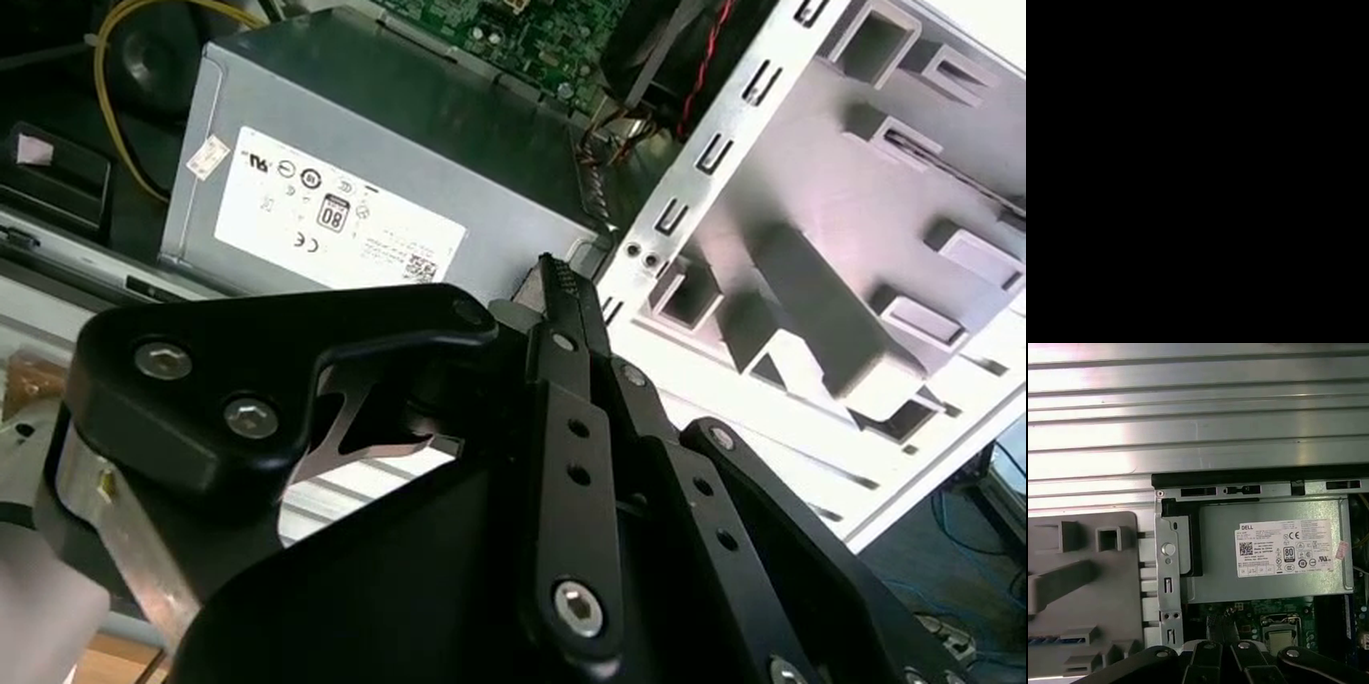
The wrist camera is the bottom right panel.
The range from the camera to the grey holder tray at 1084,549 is 37.3 cm.
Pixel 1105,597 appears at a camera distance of 37.0 cm.
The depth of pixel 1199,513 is 21.5 cm.
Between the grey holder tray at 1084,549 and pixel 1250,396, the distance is 30.5 cm.
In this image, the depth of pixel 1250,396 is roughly 38.7 cm.
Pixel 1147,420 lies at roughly 38.5 cm from the camera.
